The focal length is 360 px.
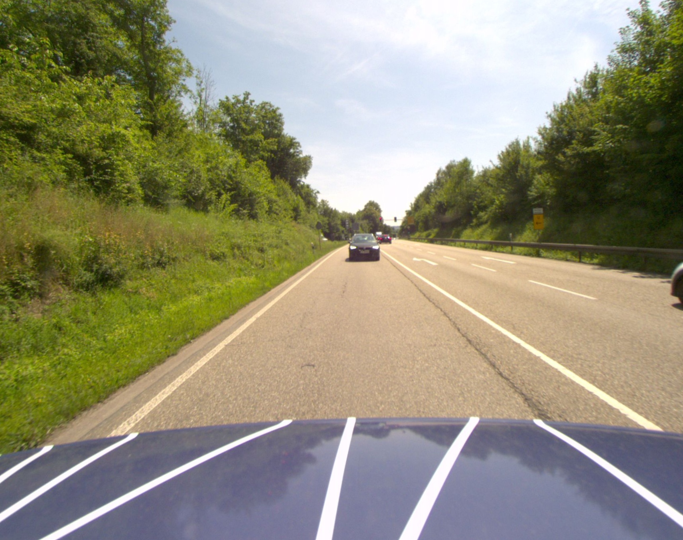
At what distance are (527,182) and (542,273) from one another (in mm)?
21289

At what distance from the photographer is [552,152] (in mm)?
24429

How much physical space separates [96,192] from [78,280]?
4364 mm

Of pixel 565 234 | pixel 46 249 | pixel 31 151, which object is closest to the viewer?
pixel 46 249

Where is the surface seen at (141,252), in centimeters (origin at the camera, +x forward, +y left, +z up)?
(900, 485, 45)

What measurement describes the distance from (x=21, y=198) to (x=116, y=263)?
2356mm

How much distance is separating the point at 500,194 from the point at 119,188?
104ft

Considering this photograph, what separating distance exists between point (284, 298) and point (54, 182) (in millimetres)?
6096

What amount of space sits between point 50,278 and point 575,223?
2594 centimetres

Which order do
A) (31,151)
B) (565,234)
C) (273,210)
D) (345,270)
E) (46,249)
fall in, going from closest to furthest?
(46,249) → (31,151) → (345,270) → (565,234) → (273,210)

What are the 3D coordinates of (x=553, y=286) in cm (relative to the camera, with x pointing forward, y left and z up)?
(1020, -605, -45)

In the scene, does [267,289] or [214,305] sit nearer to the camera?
[214,305]

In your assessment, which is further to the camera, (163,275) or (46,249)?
(163,275)

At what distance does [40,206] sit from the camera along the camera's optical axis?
702 cm

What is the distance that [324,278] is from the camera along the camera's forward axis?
1368 centimetres

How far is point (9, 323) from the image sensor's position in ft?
17.1

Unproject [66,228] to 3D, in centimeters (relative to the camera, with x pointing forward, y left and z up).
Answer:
(702, 521, 82)

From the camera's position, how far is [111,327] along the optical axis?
620cm

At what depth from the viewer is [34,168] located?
8.64 meters

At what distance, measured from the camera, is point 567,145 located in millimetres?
22593

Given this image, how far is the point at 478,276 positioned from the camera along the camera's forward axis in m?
12.7

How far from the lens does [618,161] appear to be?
1592 centimetres

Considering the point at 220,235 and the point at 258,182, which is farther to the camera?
the point at 258,182
